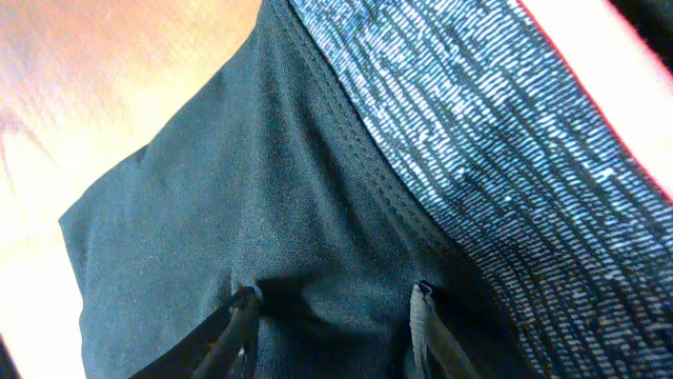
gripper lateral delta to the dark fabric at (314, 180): 0.6cm left.
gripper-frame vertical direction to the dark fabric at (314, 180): Up.
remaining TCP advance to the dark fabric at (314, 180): 2.5cm.
